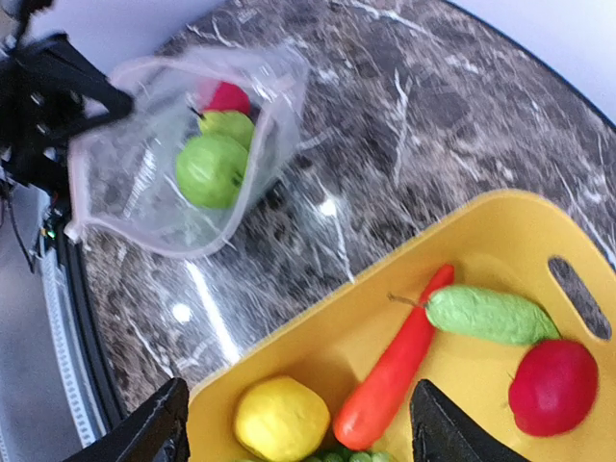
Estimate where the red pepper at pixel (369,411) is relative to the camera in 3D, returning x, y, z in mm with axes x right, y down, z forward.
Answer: 55, 140, 228
